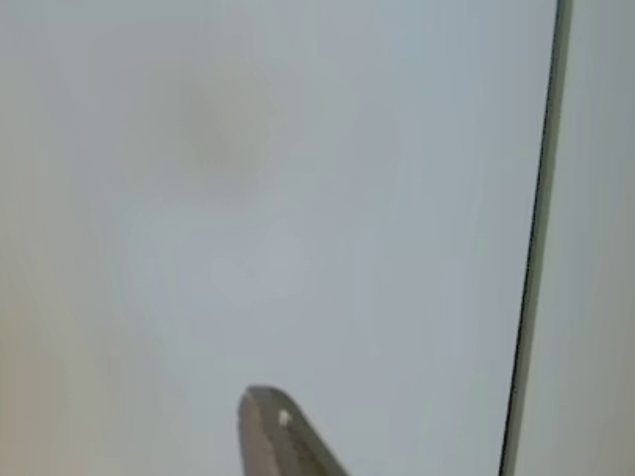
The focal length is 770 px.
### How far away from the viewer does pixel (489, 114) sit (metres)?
0.502 meters

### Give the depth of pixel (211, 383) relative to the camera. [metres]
0.533 meters

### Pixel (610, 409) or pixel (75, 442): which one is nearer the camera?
pixel (75, 442)

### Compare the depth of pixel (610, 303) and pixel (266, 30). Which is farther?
pixel (610, 303)

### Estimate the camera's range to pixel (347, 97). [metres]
0.476 meters

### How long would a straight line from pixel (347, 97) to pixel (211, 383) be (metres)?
0.210 meters

